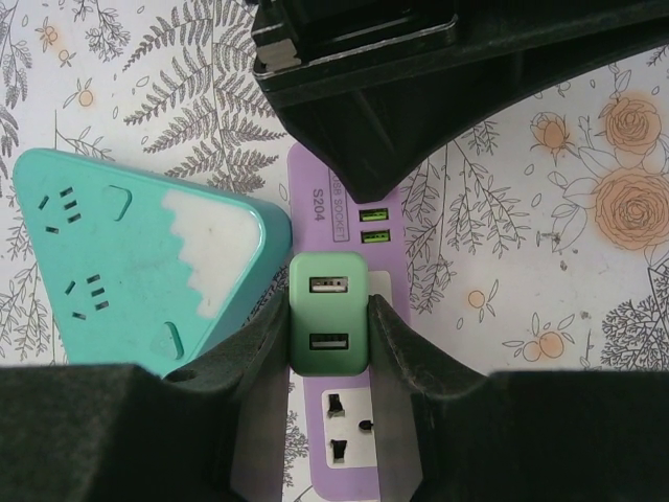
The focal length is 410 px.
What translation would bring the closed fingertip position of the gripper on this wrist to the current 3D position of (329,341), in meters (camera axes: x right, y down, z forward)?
(0.000, 0.010, -0.019)

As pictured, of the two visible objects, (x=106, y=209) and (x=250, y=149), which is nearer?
(x=106, y=209)

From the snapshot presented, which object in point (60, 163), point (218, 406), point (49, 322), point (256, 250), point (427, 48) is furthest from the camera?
point (49, 322)

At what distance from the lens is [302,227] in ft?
0.591

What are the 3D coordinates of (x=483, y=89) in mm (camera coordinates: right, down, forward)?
(40, -44, 112)

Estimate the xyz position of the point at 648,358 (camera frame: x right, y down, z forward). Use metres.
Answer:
(0.151, 0.053, 0.197)

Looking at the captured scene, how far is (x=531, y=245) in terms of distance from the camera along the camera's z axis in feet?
0.665

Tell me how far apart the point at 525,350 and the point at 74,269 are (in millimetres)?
217

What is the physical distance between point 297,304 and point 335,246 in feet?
0.174

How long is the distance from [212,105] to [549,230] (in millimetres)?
185

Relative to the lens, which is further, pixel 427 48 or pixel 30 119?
pixel 30 119

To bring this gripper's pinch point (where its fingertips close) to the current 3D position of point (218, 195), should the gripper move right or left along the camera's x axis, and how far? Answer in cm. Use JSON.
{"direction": "left", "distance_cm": 4.6}

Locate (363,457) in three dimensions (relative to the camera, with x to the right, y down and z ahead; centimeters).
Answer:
(1.1, 8.9, 17.5)

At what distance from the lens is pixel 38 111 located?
22.6cm

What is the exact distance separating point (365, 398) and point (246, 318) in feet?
0.206

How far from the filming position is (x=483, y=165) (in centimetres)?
20.6

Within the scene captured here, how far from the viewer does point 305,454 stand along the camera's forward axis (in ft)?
0.692

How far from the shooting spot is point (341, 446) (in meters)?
0.175

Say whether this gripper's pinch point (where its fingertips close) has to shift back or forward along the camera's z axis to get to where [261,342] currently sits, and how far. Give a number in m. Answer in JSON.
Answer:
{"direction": "back", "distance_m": 0.053}

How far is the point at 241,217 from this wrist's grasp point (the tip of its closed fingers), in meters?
0.050

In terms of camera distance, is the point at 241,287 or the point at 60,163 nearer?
the point at 241,287

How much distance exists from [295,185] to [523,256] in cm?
11.7

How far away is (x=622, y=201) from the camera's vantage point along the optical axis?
20.0cm

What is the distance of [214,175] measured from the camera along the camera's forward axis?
217 mm

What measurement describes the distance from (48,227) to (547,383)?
0.717 feet

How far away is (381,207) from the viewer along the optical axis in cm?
17.9

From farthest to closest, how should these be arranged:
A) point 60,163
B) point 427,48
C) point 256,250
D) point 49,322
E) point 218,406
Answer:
1. point 49,322
2. point 60,163
3. point 256,250
4. point 427,48
5. point 218,406
